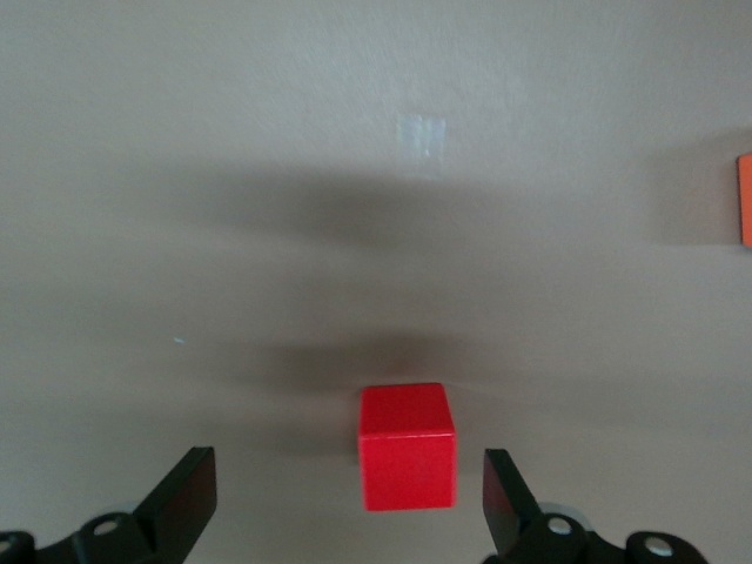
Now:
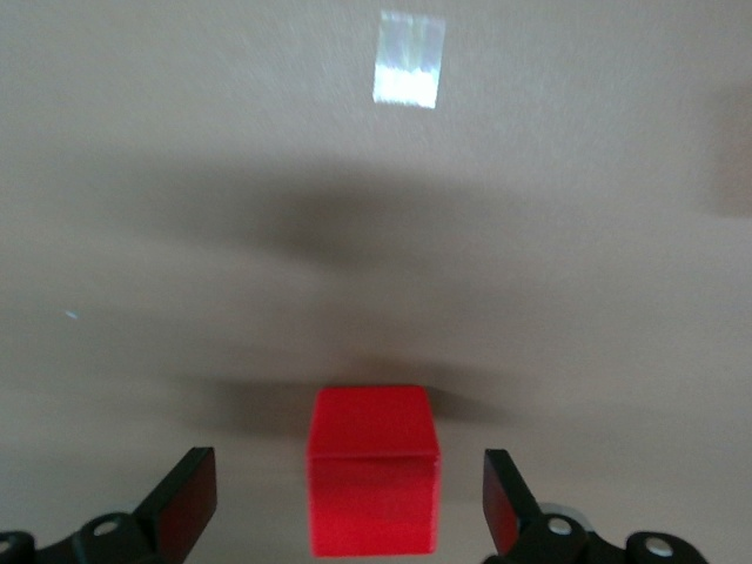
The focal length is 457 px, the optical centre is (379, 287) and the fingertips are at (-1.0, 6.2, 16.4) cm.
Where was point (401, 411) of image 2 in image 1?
[425, 401]
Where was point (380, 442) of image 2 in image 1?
[410, 424]
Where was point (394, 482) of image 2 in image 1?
[422, 455]
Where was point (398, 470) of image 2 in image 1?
[425, 446]
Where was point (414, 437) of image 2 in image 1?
[436, 422]
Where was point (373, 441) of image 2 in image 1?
[405, 424]
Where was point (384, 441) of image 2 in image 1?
[413, 423]
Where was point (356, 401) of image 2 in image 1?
[390, 394]
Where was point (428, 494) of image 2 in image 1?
[448, 463]
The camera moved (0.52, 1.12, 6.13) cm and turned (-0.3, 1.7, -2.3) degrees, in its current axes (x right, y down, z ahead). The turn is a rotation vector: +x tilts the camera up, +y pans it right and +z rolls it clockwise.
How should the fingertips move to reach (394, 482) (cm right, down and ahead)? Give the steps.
Match in image 1: (422, 455)
Lens distortion: small
With the camera's turn undone = (422, 455) rotated by (0.3, -1.7, 2.3) degrees = (402, 453)
Parallax in y = 453 - 482 = -29 px
Pixels from centre = 453 - 287 = 166 px
Depth = (focal length · move down - pixels from centre · move ahead) / parallax = (457 · 1.12 - 166 · 6.13) / (-29) = (511.84 - 1017.58) / (-29) = -505.74 / (-29) = 17.4 cm
Right of the camera = (x - centre x) · depth / focal length = (394 - 379) · 17.4 / 457 = 0.6 cm
Down from the camera = (y - centre y) · depth / focal length = (482 - 287) · 17.4 / 457 = 7.4 cm
From the fingertips = (right, down, depth) - fingertips = (0.6, 7.4, 17.4) - (-1.0, 6.2, 16.4) = (1.6, 1.2, 1.0) cm
Between the fingers? maybe
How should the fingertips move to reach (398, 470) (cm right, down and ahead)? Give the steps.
Match in image 1: (425, 446)
Lens distortion: small
With the camera's turn undone = (425, 446) rotated by (0.3, -1.7, 2.3) degrees = (405, 444)
Parallax in y = 444 - 470 = -26 px
Pixels from centre = 444 - 287 = 157 px
Depth = (focal length · move down - pixels from centre · move ahead) / parallax = (457 · 1.12 - 157 · 6.13) / (-26) = (511.84 - 962.41) / (-26) = -450.57 / (-26) = 17.3 cm
Right of the camera = (x - centre x) · depth / focal length = (398 - 379) · 17.3 / 457 = 0.7 cm
Down from the camera = (y - centre y) · depth / focal length = (470 - 287) · 17.3 / 457 = 6.9 cm
From the fingertips = (right, down, depth) - fingertips = (0.7, 6.9, 17.3) - (-1.0, 6.2, 16.4) = (1.7, 0.7, 0.9) cm
Between the fingers? maybe
